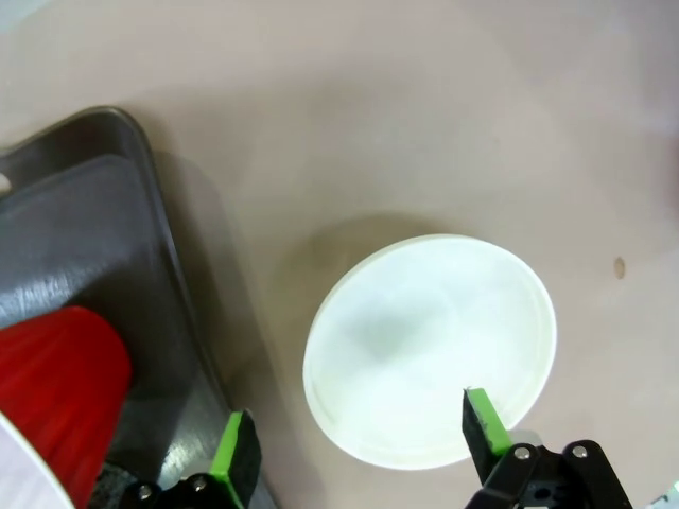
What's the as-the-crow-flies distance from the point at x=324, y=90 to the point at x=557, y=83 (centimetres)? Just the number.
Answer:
13.1
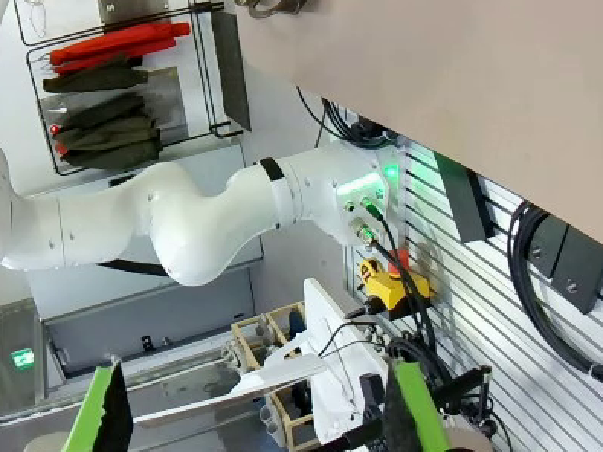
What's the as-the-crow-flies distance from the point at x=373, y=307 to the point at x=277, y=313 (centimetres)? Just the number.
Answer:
268.2
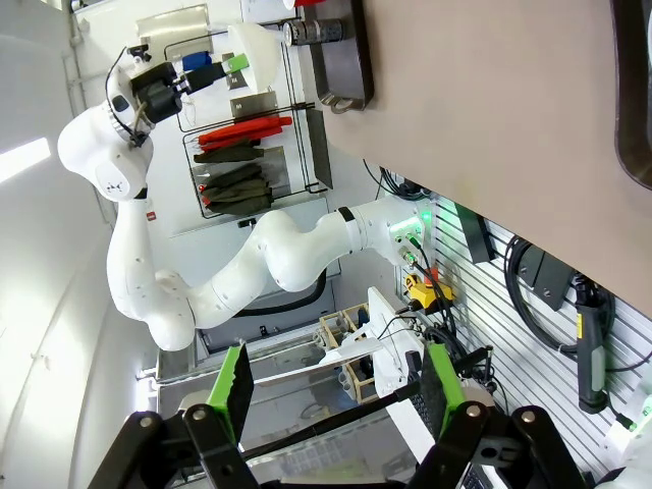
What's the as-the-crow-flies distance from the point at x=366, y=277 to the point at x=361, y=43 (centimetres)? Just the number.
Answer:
336.5
